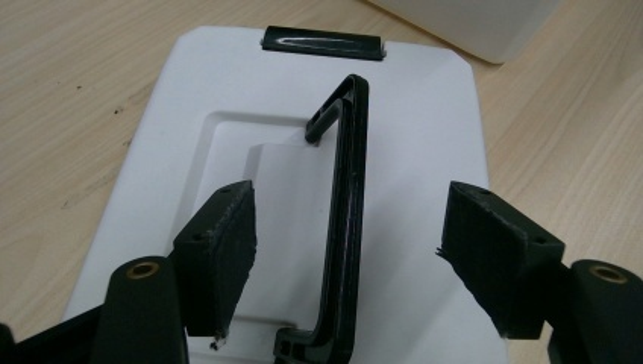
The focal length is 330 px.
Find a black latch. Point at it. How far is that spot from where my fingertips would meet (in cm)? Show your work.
Where the fingertips would meet: pixel (351, 200), depth ≈ 11.2 cm
Black latch: pixel (323, 39), depth ≈ 18.7 cm
Ahead = object depth − fingertip depth = 18.7 − 11.2 = 7.5 cm
Right of the fingertips ≈ -0.9 cm
Down from the fingertips ≈ -8.7 cm
Distance = √(ahead² + right² + down²) = √(7.5² + (-0.9)² + (-8.7)²) = 11.5 cm
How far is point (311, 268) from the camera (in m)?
0.140
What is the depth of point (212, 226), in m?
0.073
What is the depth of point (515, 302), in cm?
7.1
